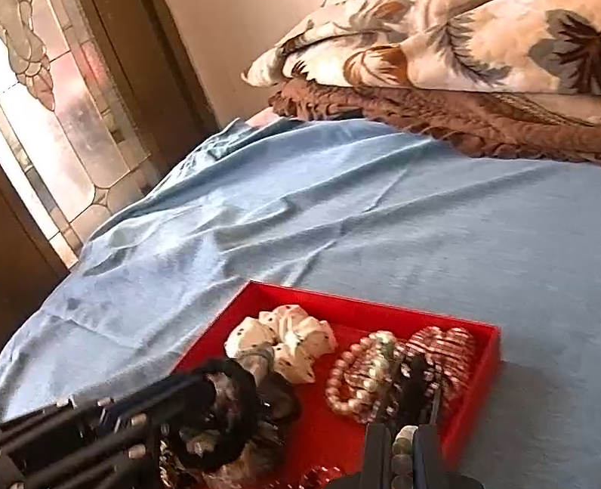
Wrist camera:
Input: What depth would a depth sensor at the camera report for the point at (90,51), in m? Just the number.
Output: 1.033
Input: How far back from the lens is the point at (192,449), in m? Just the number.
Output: 0.197
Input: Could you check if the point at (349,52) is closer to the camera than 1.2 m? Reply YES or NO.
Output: YES.
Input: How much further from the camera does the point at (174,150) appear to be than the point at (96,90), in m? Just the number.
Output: 0.206
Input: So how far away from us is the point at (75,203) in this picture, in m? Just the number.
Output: 1.071
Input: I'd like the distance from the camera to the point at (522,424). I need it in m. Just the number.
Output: 0.260
